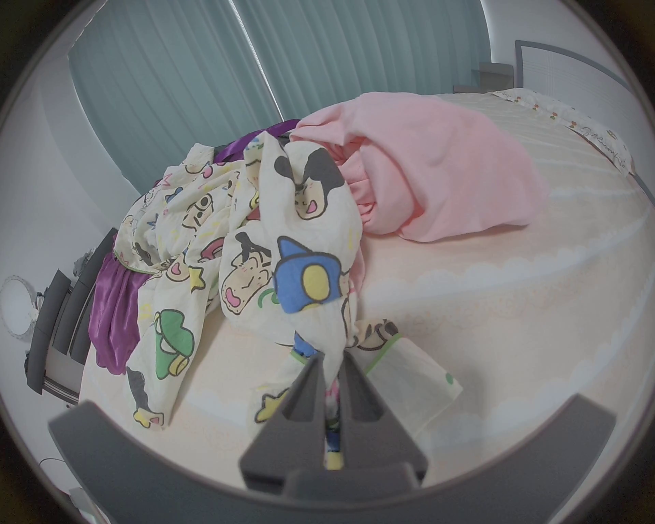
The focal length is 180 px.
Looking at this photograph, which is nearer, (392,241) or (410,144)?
(410,144)

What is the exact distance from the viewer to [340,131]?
0.349ft

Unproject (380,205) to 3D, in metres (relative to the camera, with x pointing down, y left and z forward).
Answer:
(-0.030, -0.029, 0.089)

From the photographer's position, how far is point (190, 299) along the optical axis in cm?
9.9

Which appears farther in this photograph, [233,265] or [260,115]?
[260,115]

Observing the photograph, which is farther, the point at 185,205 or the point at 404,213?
the point at 185,205

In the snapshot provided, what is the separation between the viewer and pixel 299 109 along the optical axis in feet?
3.073

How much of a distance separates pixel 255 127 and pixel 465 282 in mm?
1451

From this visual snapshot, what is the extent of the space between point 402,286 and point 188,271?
14.9 cm

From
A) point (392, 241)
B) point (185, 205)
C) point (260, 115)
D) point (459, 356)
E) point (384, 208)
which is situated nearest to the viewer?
point (459, 356)

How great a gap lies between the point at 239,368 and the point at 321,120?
0.185 meters

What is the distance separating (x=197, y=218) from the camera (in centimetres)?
13.4

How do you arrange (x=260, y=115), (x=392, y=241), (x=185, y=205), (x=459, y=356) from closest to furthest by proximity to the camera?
1. (x=459, y=356)
2. (x=392, y=241)
3. (x=185, y=205)
4. (x=260, y=115)

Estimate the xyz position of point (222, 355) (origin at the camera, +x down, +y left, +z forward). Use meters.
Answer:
(0.061, 0.069, 0.097)

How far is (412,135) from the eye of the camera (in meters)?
0.076

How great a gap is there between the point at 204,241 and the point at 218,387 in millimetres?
106

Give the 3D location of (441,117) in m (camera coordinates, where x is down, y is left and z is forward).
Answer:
(-0.084, -0.067, 0.072)

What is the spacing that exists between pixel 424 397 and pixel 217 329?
0.136 metres

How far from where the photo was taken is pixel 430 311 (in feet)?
0.264

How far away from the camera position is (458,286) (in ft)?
0.270

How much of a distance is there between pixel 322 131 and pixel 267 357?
0.159m

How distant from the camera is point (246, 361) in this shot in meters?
0.091

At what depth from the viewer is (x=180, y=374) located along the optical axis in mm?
86
